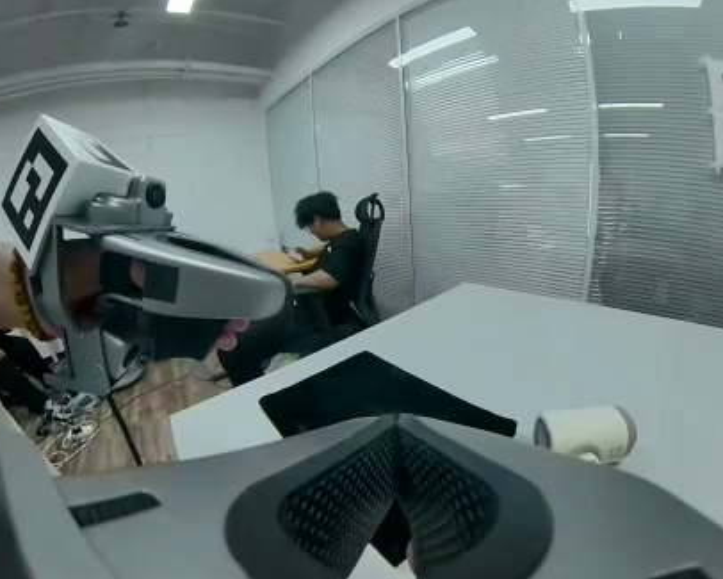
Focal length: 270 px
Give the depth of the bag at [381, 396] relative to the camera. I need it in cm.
Roughly 43.1 cm.

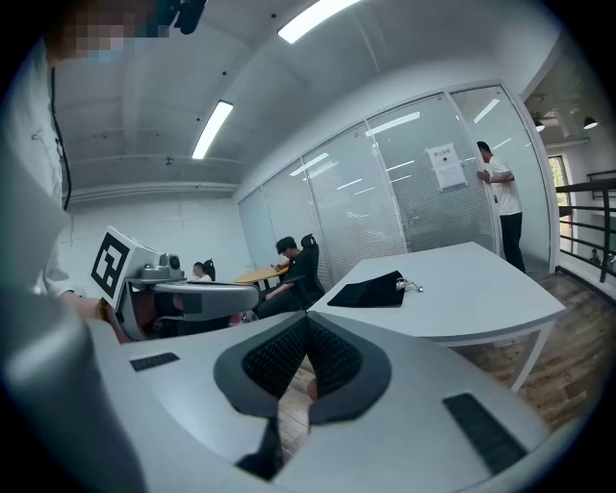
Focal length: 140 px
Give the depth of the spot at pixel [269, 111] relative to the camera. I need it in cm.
Roughly 199.4 cm.

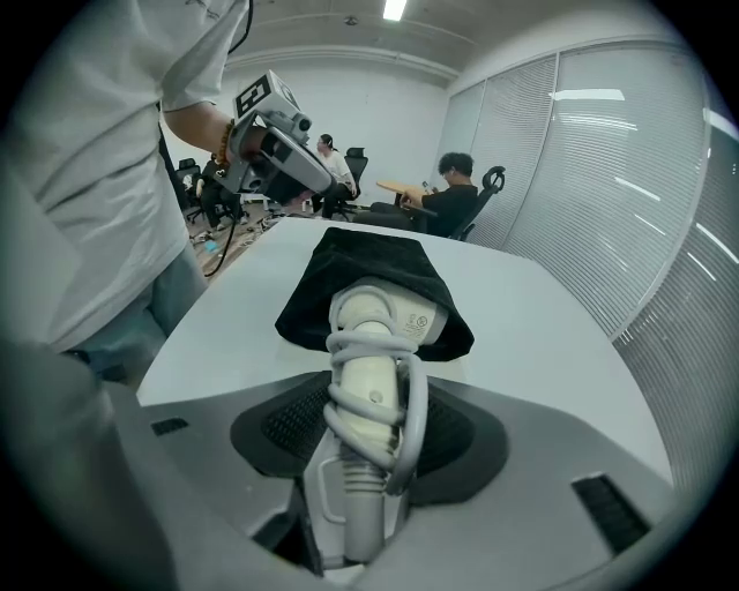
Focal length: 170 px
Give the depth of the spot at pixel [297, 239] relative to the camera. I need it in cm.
Roughly 38.4 cm.

